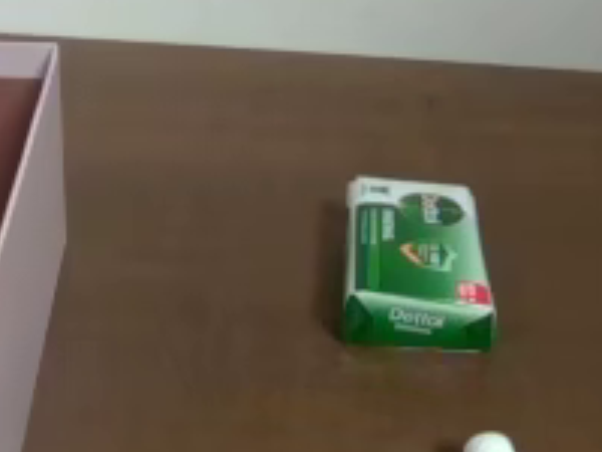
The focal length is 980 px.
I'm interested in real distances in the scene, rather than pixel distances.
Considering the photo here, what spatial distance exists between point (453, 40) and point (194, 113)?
0.19 metres

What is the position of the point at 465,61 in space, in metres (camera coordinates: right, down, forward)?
(0.105, -0.106, 0.632)

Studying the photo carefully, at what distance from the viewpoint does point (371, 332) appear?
38.0 cm

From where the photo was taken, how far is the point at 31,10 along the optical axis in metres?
0.60

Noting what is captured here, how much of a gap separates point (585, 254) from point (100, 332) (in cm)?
22.2

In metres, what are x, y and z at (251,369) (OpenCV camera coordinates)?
(-0.019, 0.053, 0.368)

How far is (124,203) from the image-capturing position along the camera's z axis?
1.491ft

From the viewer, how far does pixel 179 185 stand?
0.47m

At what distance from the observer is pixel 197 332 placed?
0.38 m

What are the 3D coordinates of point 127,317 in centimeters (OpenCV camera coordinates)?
(-6.9, 3.6, 38.4)

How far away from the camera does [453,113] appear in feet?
1.87

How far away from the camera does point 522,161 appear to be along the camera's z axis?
526 millimetres

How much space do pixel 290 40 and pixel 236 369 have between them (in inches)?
12.17

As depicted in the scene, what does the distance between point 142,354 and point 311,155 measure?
0.18 meters

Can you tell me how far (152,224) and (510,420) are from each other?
0.586 feet

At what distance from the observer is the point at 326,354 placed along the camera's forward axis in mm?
379

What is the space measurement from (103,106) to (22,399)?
25.3cm

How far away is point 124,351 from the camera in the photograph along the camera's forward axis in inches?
14.52
